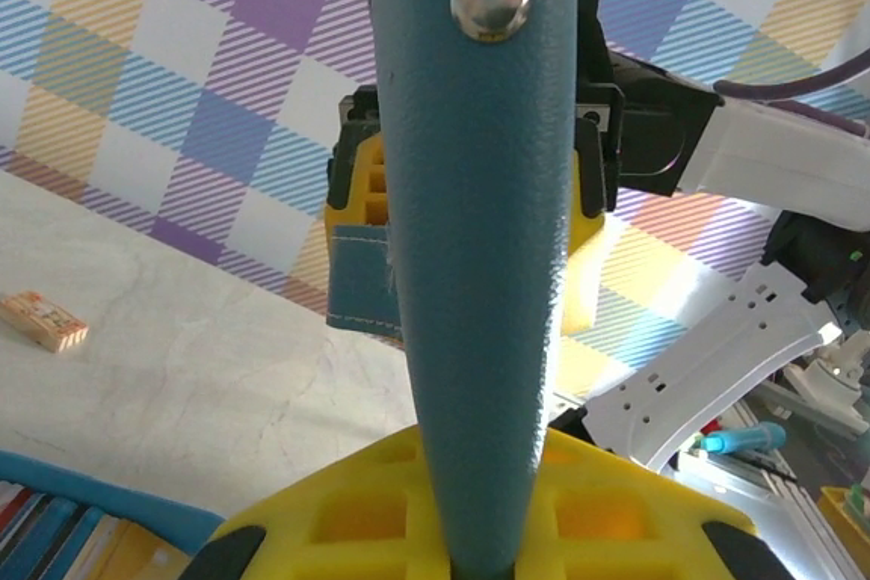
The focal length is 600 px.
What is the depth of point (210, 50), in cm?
66.4
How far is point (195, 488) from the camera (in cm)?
43.2
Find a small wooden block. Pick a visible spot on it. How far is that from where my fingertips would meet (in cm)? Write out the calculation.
Where the fingertips would meet: pixel (479, 460), depth ≈ 9.3 cm
Small wooden block: pixel (38, 317), depth ≈ 47.4 cm
Forward = object depth - fingertip depth = 47.4 - 9.3 = 38.1 cm
Right of the fingertips ≈ -35.3 cm
Down from the fingertips ≈ 3.1 cm
Distance = √(forward² + right² + down²) = √(38.1² + (-35.3)² + 3.1²) = 52.0 cm
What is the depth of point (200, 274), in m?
0.652
